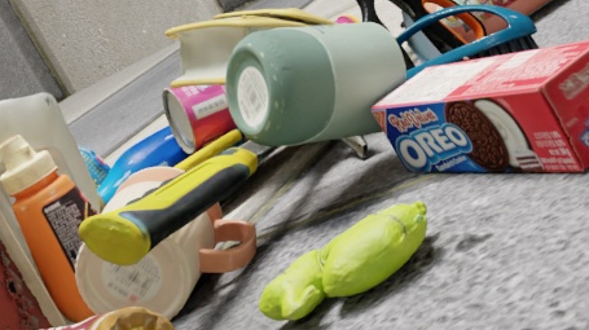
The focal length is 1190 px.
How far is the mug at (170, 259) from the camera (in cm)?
82.2
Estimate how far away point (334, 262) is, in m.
0.633
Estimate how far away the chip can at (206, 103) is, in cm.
118.5
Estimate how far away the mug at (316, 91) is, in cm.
84.8
